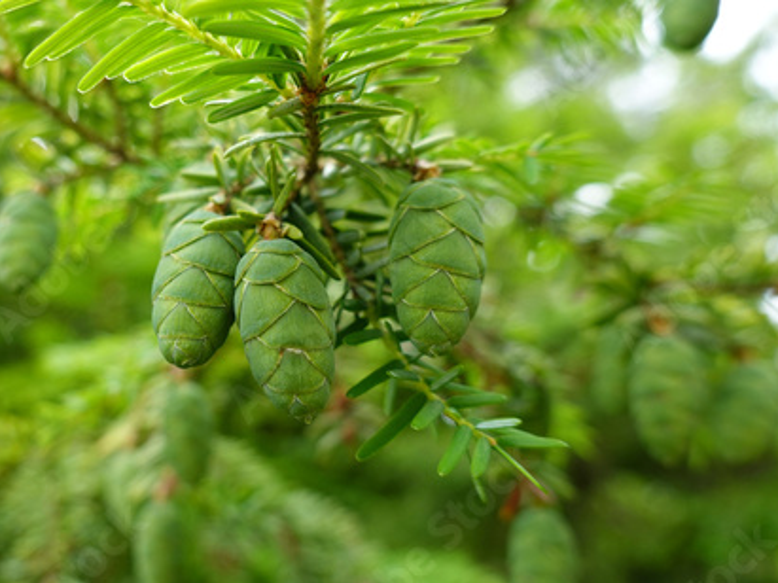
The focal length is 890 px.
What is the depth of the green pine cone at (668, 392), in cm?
14.6
